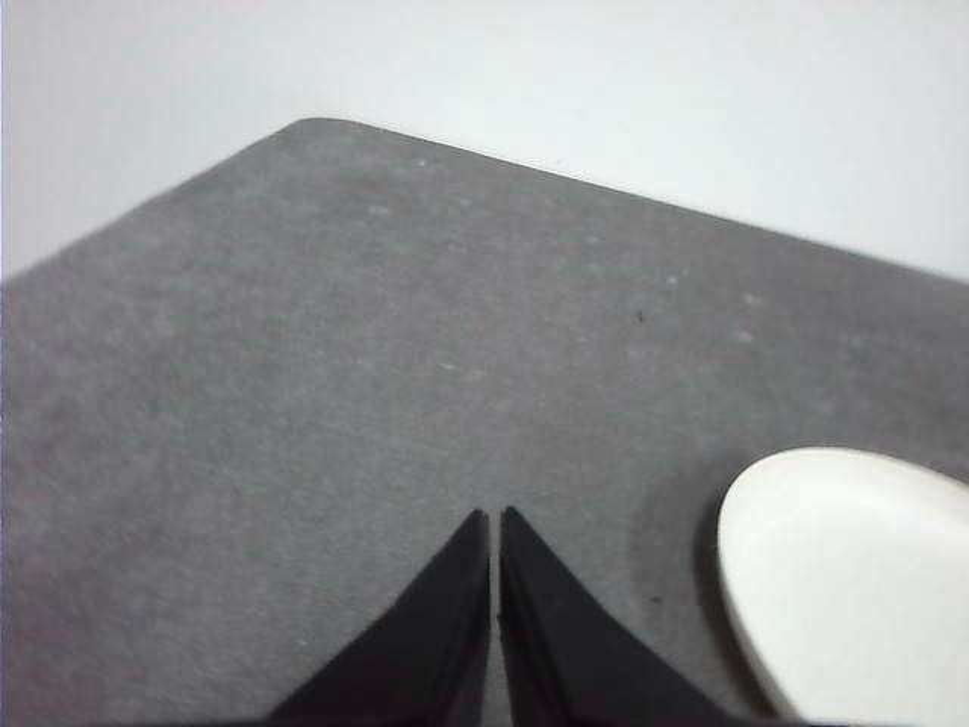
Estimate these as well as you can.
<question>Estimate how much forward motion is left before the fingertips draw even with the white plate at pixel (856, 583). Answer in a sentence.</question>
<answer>Looking down the gripper's axis, the fingertips are behind the white plate at pixel (856, 583) by 146 millimetres.</answer>
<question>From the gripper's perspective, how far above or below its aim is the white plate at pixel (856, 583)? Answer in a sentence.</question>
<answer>To line the gripper up with the white plate at pixel (856, 583) in its own frame, it must move 126 millimetres down.</answer>
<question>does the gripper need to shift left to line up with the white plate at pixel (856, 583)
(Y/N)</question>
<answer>N</answer>
